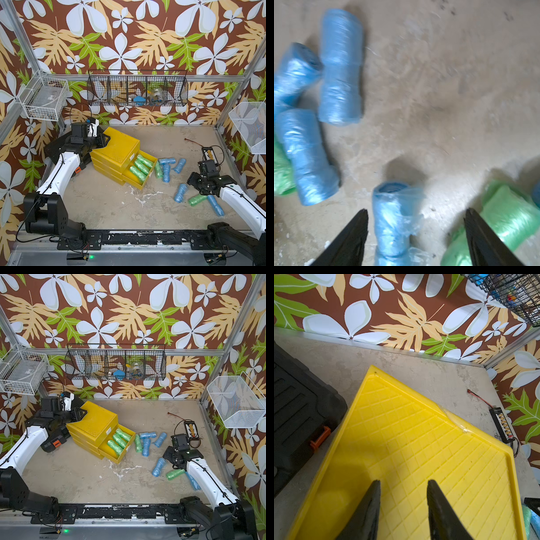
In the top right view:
Please say distance from gripper finger tip until the blue roll at (391,219). Tell me briefly.
I estimate 57 mm.
The green roll at (503,219): left or right of the hand? Tell me briefly.
Confirmed: right.
How far should the fingers shift up or down, in the wrist frame, to be in line with the green roll at (503,219)? Tell me briefly.
Around 25 mm down, I think.
How far must the end effector move forward until its tips are level with the green roll at (503,219)? Tell me briefly.
About 17 mm, forward only.
